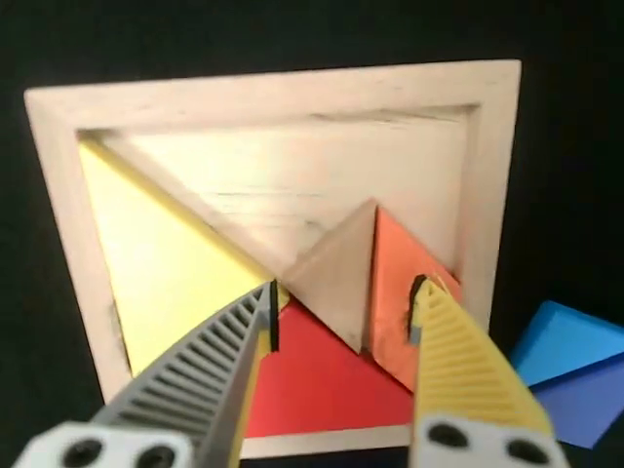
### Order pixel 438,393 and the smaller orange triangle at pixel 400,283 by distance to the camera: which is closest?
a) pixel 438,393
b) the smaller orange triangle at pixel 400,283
a

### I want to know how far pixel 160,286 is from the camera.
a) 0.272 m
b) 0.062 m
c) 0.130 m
c

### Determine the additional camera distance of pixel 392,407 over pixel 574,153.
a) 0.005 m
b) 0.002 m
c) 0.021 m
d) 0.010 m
c

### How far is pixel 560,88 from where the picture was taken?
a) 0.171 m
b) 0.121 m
b

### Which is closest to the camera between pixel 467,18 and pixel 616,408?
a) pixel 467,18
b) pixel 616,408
a

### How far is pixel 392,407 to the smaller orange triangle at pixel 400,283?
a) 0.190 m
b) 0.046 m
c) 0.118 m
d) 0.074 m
b

